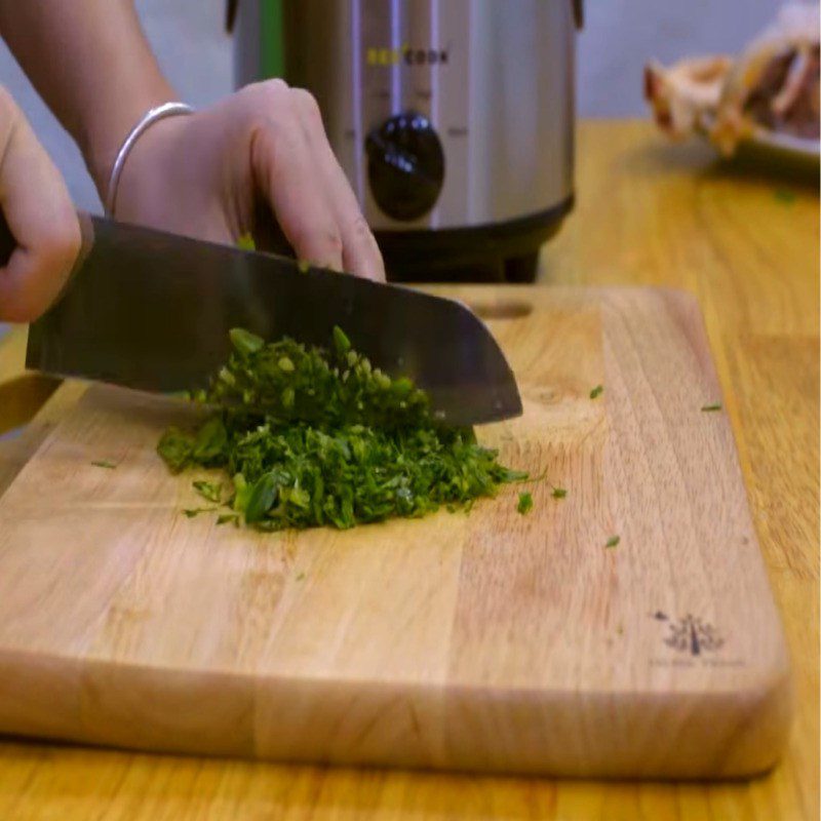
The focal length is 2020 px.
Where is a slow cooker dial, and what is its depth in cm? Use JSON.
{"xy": [405, 165], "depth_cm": 90.6}
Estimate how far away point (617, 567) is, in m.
0.671
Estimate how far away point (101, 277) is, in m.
0.760
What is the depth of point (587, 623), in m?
0.642
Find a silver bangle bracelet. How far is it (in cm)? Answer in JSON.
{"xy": [132, 140], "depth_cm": 82.9}
